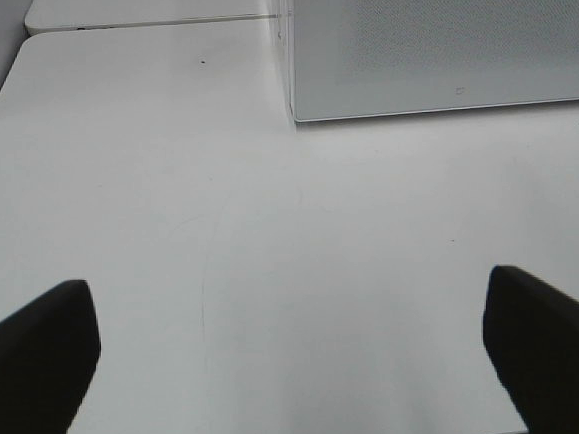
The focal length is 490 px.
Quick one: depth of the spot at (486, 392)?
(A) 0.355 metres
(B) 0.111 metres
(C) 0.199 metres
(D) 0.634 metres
(A)
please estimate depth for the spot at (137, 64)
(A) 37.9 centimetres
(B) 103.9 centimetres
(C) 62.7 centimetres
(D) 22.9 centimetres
(C)
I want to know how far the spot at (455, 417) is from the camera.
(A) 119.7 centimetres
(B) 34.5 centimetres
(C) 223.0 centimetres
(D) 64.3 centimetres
(B)
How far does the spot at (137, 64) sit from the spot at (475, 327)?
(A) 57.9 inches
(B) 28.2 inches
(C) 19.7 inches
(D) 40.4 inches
(C)
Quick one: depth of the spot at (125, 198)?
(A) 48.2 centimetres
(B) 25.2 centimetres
(A)
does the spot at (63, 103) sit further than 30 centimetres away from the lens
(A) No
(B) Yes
(B)
